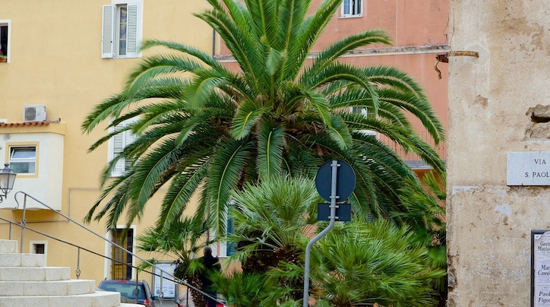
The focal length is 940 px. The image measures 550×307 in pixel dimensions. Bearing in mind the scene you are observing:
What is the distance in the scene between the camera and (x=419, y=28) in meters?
25.6

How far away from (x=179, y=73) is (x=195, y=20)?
2.35 metres

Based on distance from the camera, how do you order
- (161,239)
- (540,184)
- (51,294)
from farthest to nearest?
1. (161,239)
2. (51,294)
3. (540,184)

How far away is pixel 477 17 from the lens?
8.85 metres

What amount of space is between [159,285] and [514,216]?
1935 centimetres

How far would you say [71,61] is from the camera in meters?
29.0

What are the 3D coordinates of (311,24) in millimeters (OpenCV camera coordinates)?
(625, -2228, 16213)

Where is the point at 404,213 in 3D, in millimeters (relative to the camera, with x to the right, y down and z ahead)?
(2101, 967, 15152)

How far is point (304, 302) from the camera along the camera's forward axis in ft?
30.8

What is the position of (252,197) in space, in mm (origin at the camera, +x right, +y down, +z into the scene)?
(-277, 551, 11629)

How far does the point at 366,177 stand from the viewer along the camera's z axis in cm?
1594

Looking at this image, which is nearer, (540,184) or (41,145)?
(540,184)

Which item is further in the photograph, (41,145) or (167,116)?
(41,145)

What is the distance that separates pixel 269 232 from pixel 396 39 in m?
15.2

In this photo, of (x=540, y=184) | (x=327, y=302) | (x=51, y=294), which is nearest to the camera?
(x=540, y=184)

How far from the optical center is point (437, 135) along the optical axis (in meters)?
17.2

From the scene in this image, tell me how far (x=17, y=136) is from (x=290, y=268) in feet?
63.8

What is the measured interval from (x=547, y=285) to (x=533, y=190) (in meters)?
0.90

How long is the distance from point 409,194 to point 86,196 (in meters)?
15.0

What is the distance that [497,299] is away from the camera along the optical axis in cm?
853

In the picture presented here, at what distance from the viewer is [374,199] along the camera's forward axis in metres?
15.7

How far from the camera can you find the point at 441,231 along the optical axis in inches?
549
